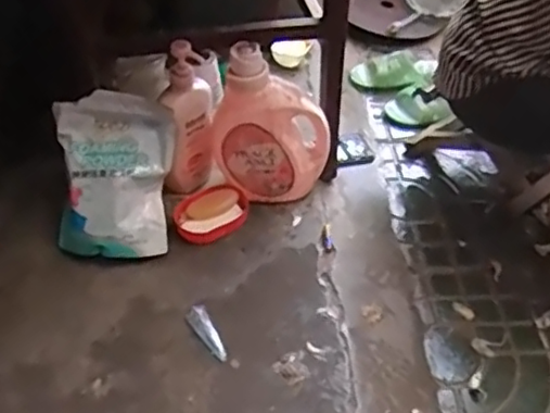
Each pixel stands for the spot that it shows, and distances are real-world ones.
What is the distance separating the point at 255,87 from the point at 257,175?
0.495 feet

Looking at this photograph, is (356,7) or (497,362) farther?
(356,7)

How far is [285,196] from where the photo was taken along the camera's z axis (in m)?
1.088

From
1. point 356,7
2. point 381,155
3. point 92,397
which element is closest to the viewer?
point 92,397

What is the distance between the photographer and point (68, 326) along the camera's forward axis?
955mm

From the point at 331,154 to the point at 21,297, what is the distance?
0.523 metres

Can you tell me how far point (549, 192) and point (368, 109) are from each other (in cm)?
38.2

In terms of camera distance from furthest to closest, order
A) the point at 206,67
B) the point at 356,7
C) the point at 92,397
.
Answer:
the point at 356,7
the point at 206,67
the point at 92,397

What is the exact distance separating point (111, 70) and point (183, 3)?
226 millimetres

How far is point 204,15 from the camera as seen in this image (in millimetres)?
1316

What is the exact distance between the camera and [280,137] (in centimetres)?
101.8

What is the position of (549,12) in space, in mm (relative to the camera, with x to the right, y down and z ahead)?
(361, -255, 893)

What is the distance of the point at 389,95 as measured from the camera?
4.595ft

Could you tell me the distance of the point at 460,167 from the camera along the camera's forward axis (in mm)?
1259

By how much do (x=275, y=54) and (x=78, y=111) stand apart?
0.544 metres

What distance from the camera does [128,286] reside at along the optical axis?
99.0 centimetres

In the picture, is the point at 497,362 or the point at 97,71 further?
the point at 97,71

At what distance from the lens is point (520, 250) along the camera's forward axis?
1.128m

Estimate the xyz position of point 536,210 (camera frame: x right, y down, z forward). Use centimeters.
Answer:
(44.9, 0.6, 116.6)

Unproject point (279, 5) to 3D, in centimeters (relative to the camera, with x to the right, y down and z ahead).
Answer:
(0.8, -39.1, 132.6)

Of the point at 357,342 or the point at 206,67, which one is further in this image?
the point at 206,67

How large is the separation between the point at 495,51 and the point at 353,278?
382 mm

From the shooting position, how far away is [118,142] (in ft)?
3.213
